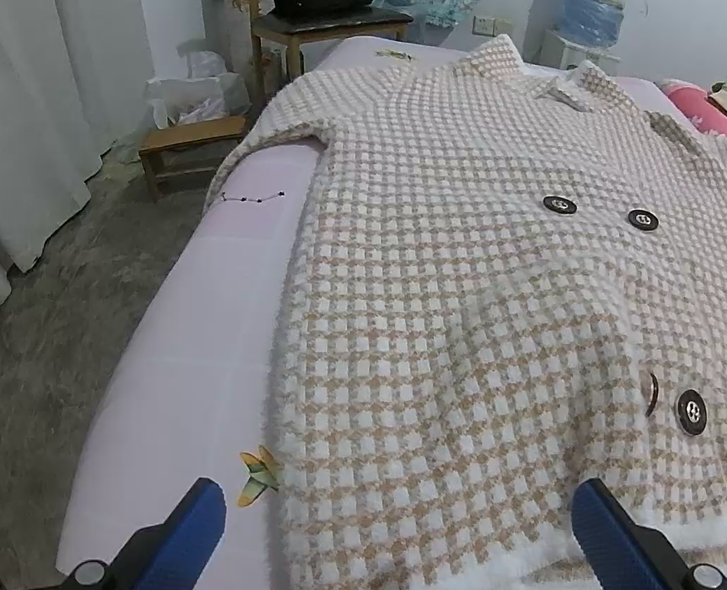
Measure the straight-line distance from the surface at 85,385 to the surface at 565,356.

Approximately 88.7 centimeters

What depth does the camera see the surface at 324,24 at?

Approximately 101.6 centimeters

From where this photo was taken, how far away is the surface at 31,387?

Approximately 74.1 centimeters

Depth of the surface at 217,389 from the viewer?

Approximately 22.1 centimeters

Of the surface at 565,356 and the surface at 611,216, which sits deeper in the scene?

The surface at 611,216

Of the surface at 464,103 and the surface at 85,385, which sits deeper in the scene?

The surface at 85,385

How far off is the surface at 611,216 from the surface at 464,103?

Approximately 21.5 centimeters

